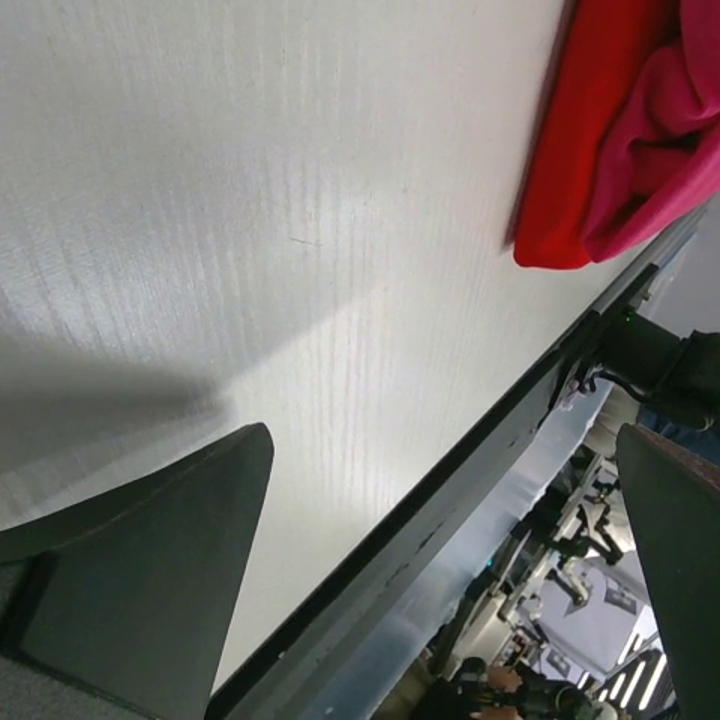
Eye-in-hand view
Input: Estimate the distance from the camera to the pink cloth at (711, 96). Report lengths in m. Answer in a sentence.
Output: It's 0.178 m away.
Input: Please say whether the pink cloth at (711, 96) lies to the right of the robot's hand. (Y/N)
Output: Y
